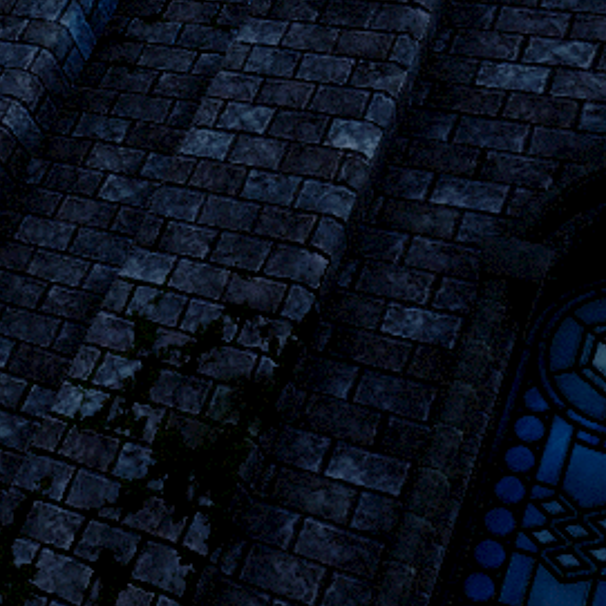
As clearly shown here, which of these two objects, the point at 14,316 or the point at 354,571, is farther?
the point at 14,316

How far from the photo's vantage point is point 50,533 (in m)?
2.89

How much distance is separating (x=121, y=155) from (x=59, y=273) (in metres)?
0.81

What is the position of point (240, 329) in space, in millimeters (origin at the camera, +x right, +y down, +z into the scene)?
(-286, 141, 3269)

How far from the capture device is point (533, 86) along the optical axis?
160 inches

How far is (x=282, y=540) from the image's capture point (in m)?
3.00

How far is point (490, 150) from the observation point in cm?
391

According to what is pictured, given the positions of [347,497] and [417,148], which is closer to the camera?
[347,497]

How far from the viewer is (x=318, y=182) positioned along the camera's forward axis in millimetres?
3623

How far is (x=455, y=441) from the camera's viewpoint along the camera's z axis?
287 cm

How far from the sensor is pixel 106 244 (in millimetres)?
4040

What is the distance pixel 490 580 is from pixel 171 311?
1.95m

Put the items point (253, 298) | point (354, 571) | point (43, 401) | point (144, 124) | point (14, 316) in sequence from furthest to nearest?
1. point (144, 124)
2. point (14, 316)
3. point (43, 401)
4. point (253, 298)
5. point (354, 571)

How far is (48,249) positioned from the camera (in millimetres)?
4096

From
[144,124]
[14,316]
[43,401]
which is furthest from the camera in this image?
[144,124]

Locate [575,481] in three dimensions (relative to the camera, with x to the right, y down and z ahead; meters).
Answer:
(1.30, 0.87, 3.38)

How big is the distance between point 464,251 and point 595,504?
135 cm

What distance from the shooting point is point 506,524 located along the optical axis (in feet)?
10.9

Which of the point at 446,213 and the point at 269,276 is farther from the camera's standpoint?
the point at 446,213

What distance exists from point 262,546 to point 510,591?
1181mm

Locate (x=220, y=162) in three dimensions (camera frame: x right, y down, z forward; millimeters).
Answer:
(-421, -659, 3798)

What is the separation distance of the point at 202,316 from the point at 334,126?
3.84ft

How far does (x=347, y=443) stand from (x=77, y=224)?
6.71ft
